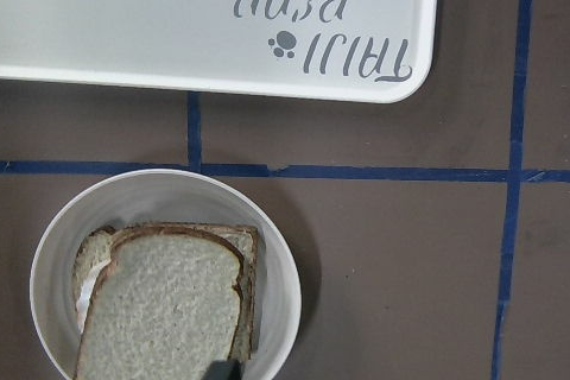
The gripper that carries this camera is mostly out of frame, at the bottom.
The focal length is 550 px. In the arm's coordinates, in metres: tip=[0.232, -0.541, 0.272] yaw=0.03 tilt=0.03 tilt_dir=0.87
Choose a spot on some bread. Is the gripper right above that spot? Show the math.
Bread: pixel (165, 318)
Going straight down, the gripper lands at: (373, 215)
Gap right in the picture ~ -0.153 m
Gap up in the picture ~ -0.066 m
Picture right, in the arm's axes = (cos(yaw), sin(yaw)) = (cos(0.03), sin(0.03)) = (1.000, 0.030)
Picture up, in the arm's axes = (-sin(yaw), cos(yaw)) = (-0.030, 1.000)
Move = gap right * picture right + gap up * picture up = -0.153 * (1.000, 0.030) + (-0.066) * (-0.030, 1.000) = (-0.151, -0.071) m
New position = tip + move = (0.232, -0.541) + (-0.151, -0.071) = (0.081, -0.612) m
Length of the move = sqrt((-0.151)**2 + (-0.071)**2) = 0.167 m
Lined up (within 0.02 m)? 0.167 >= 0.02, so no
